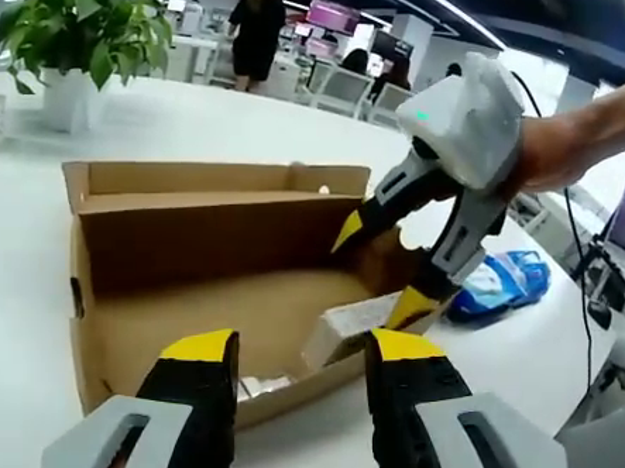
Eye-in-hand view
Compute the norm of the vector from the spot at <339, 92> to the blue packet at <505, 284>. Roughly is fine. Use a full sentence. Answer: The distance separating the spot at <339, 92> and the blue packet at <505, 284> is roughly 239 centimeters.
How far back from the lens is the blue packet at <505, 284>? Roughly is fine. Use a full sentence. Answer: Measured from the camera, the blue packet at <505, 284> is 38 centimeters away.
What depth would a depth sensor at the camera report for the spot at <466, 224>? Roughly is fine. Use a full sentence. Answer: Measured from the camera, the spot at <466, 224> is 19 centimeters away.
In this picture, how far from the camera is the spot at <521, 367>? Roughly is fine. Use a full sentence. Answer: From where the picture was taken, the spot at <521, 367> is about 30 centimeters away.
